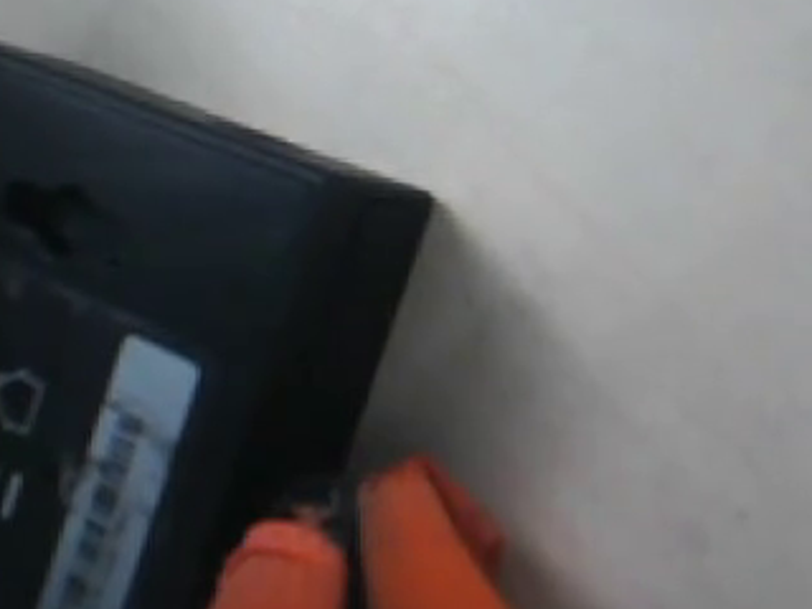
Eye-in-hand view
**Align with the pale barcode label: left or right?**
Left

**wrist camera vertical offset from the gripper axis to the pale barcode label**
1.2 centimeters up

